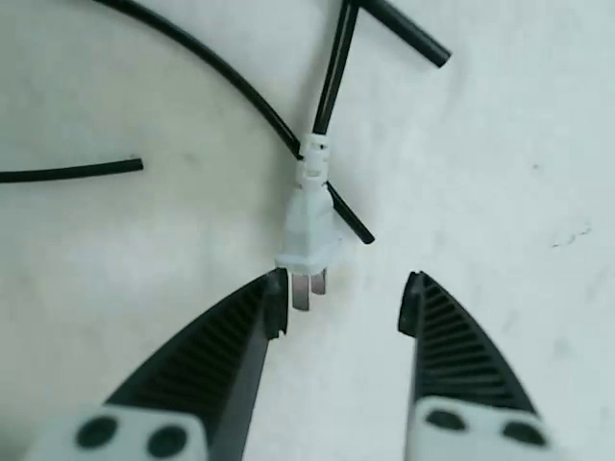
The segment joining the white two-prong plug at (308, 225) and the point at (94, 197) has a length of 6.9 cm.
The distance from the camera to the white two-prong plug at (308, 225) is 12.8 cm.
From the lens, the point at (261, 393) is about 16.7 cm away.
